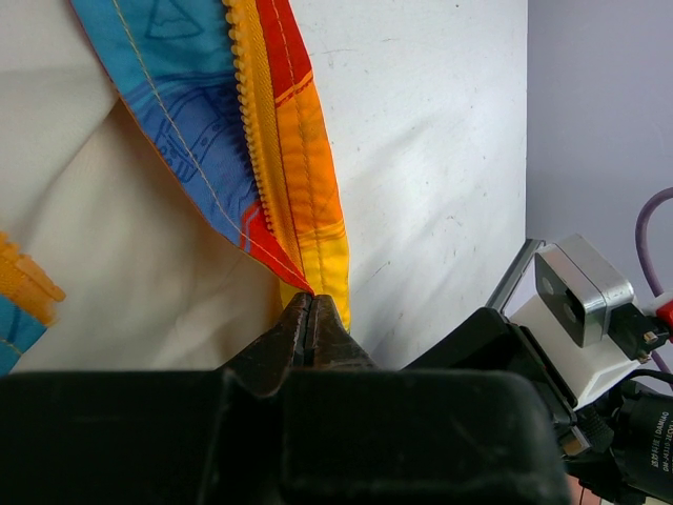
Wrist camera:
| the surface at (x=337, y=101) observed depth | 8 in. |
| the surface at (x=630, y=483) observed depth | 9 in. |
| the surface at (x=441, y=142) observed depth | 13 in. |
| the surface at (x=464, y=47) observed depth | 13 in. |
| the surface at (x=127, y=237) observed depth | 5 in. |
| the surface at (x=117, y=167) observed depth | 5 in. |
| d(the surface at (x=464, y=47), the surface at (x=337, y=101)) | 7 in. |
